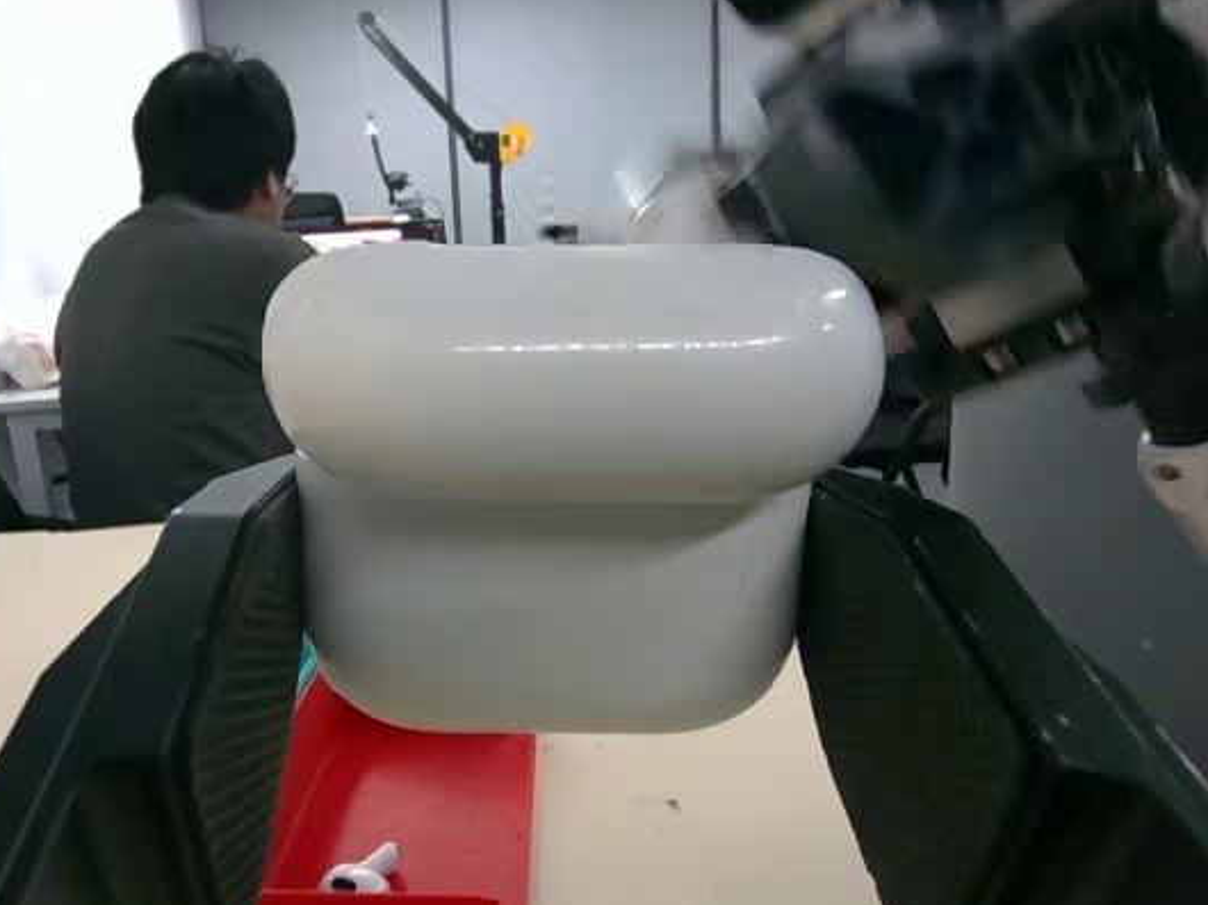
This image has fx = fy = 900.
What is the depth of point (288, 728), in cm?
8.5
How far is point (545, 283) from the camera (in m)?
0.079
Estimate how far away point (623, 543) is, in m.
0.084
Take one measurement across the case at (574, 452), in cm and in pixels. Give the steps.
Actual span ≈ 4.7 cm
Opposite edges: (574, 249), (574, 732)
Apparent span = 732 − 249 = 483 px
